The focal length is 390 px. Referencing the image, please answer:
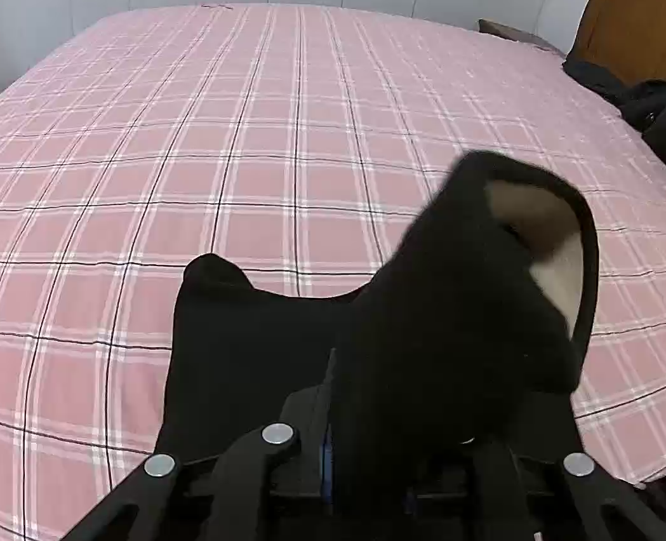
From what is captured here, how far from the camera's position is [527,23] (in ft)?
6.008

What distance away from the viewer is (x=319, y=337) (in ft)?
1.028

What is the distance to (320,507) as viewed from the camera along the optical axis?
0.068 metres

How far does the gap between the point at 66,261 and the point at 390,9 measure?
2141 millimetres

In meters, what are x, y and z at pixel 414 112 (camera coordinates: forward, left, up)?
(0.639, -0.141, 0.281)

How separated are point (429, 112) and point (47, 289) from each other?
64.5 cm

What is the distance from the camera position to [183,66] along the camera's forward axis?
2.275 ft

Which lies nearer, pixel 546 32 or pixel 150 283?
pixel 150 283

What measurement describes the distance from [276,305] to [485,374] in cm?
27.3

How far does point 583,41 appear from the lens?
1.453m

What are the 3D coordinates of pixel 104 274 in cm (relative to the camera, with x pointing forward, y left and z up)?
(34.0, 22.8, -0.5)

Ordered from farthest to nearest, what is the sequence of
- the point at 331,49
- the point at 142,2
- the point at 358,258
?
the point at 142,2 > the point at 331,49 > the point at 358,258

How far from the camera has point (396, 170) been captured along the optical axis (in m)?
0.508

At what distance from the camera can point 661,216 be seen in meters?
0.570

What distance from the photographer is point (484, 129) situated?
0.638 m

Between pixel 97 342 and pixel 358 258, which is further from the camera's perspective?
pixel 358 258

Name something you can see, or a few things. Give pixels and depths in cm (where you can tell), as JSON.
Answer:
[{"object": "pink checked bedsheet", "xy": [181, 131], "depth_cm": 51.9}, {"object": "black pants", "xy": [372, 327]}]

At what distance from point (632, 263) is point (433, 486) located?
0.572 metres
